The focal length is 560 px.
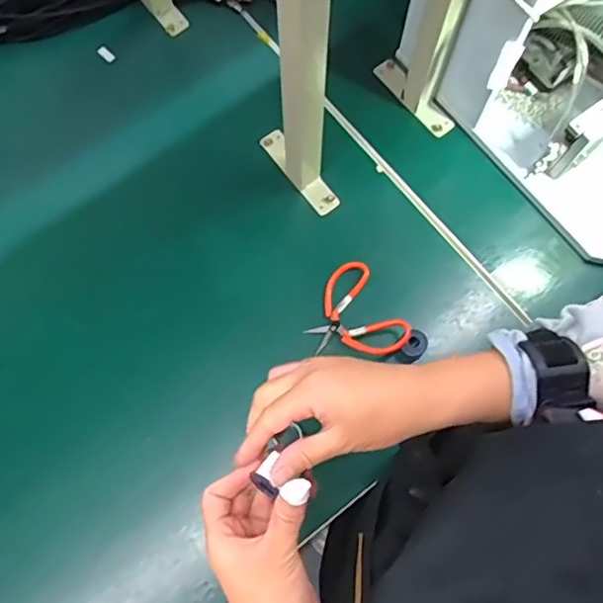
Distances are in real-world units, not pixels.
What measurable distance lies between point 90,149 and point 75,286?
0.17 metres

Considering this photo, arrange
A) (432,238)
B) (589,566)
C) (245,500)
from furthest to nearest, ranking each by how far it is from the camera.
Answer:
(432,238), (245,500), (589,566)

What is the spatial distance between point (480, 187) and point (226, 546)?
0.52 metres

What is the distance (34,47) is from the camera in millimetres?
749

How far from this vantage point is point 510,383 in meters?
0.35

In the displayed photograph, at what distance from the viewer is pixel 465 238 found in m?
0.66

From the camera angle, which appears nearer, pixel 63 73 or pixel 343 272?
pixel 343 272

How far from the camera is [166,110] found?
0.72 metres

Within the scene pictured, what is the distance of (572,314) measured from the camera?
37.9 cm

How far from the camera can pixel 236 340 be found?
2.318 feet

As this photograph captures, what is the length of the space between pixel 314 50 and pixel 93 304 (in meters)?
0.41

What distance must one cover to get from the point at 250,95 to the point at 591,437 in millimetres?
571

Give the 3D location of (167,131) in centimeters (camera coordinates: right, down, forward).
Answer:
(-16.8, -21.3, 70.7)

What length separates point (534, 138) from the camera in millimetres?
694

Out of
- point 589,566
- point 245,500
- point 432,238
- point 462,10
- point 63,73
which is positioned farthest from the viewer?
point 63,73

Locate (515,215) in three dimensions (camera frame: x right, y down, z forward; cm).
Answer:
(25.8, -10.4, 67.9)

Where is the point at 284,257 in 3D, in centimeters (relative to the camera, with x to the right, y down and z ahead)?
(-2.1, -5.4, 69.3)

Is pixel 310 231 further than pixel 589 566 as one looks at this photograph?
Yes

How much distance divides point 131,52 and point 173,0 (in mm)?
88

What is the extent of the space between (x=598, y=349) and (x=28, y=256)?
612 millimetres

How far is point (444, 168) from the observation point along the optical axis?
27.21 inches

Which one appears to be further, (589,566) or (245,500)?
(245,500)

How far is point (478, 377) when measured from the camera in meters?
0.36
